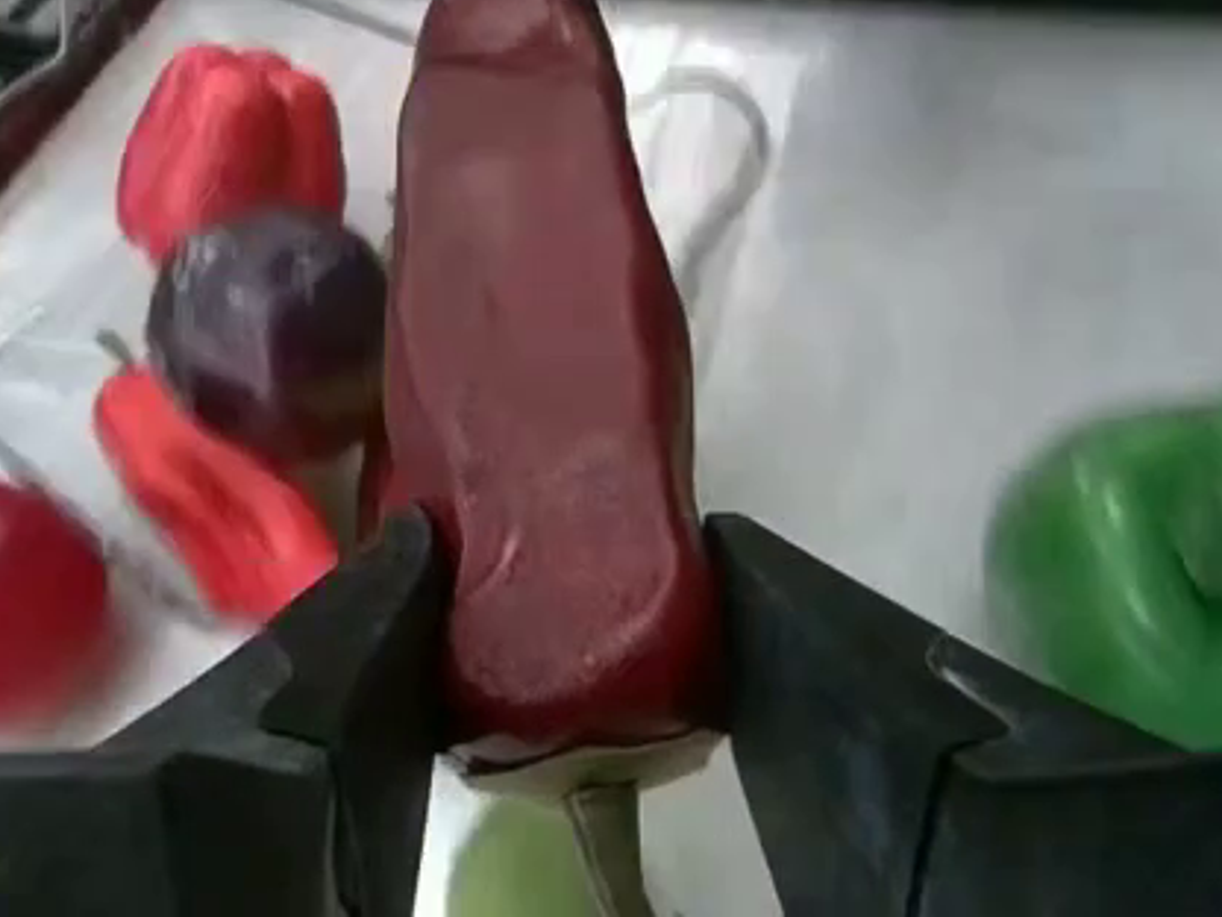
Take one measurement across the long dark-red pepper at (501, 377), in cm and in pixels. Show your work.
True size ~ 3.7 cm
Edge pixels: (385, 390), (692, 356)
Size in the image = sqrt((692 - 385)**2 + (390 - 356)**2) = 309 px
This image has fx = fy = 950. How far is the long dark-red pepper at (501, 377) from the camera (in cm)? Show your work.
Distance from the camera = focal length * true size / size in the image = 950 * 3.7 / 309 = 11.4 cm
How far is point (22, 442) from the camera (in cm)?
31.8
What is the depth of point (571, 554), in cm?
9.4
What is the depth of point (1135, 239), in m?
0.307
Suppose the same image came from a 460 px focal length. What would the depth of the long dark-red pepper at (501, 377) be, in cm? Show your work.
Distance from the camera = focal length * true size / size in the image = 460 * 3.7 / 309 = 5.5 cm
